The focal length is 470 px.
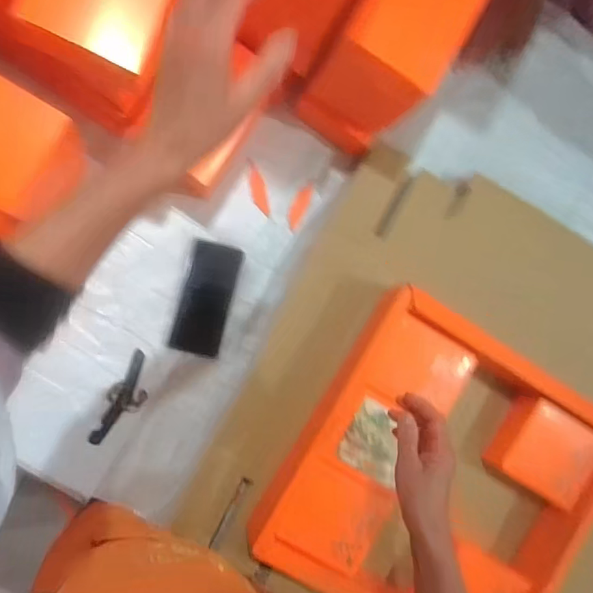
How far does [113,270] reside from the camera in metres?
0.641

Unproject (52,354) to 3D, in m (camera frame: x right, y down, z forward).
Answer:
(-0.339, 0.080, 0.614)

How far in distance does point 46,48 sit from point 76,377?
409 mm

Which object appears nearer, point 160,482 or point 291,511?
point 291,511

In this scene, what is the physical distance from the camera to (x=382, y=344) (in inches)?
24.43

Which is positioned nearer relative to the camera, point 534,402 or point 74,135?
point 74,135

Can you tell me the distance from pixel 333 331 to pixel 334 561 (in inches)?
12.12

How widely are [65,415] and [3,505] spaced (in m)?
0.404

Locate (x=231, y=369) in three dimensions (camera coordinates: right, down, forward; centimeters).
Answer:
(-9.5, 10.6, 66.7)

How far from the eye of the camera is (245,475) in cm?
64.1

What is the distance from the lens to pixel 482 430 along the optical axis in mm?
735

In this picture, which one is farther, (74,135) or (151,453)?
(151,453)

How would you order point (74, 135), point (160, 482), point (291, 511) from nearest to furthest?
point (74, 135)
point (291, 511)
point (160, 482)

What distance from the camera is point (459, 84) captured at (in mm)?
756

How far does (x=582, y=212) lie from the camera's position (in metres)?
0.867

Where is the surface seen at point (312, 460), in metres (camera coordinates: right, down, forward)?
(0.019, 0.217, 0.614)

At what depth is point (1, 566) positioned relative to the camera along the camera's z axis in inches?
21.54

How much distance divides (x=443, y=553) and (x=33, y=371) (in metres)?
0.538

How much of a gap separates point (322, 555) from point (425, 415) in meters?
0.265

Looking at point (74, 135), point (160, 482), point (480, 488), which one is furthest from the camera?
point (480, 488)

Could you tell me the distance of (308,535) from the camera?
1.967 feet

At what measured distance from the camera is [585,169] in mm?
850

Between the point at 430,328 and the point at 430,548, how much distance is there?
0.908 feet
